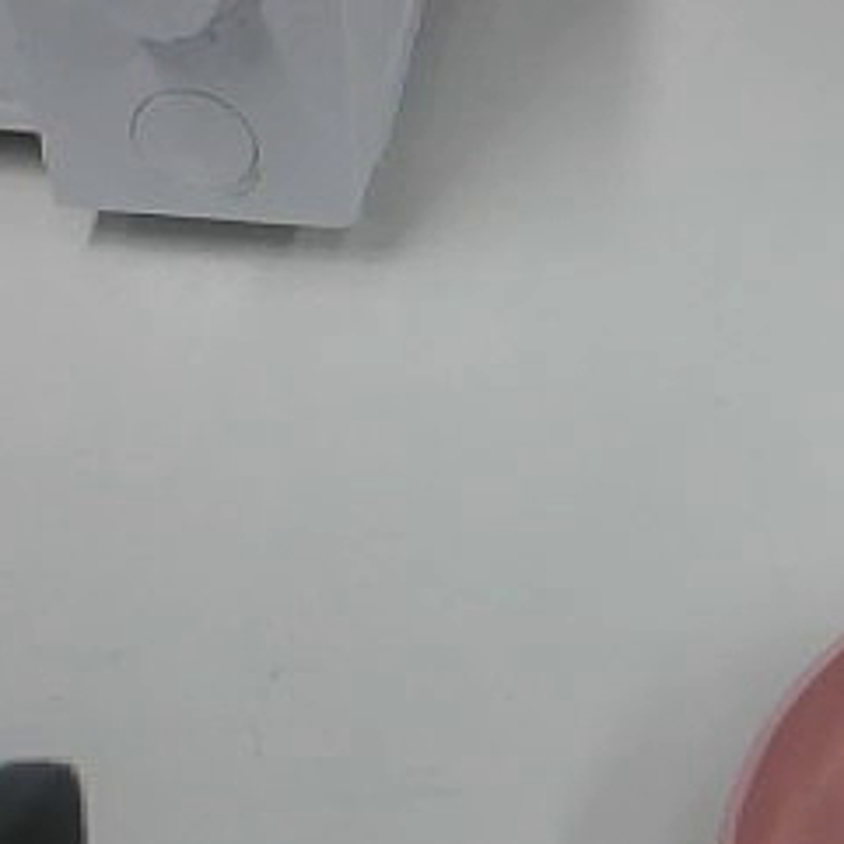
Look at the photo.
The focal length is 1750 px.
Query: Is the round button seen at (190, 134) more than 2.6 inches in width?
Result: No.
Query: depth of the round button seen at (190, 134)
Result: 19.7 inches.
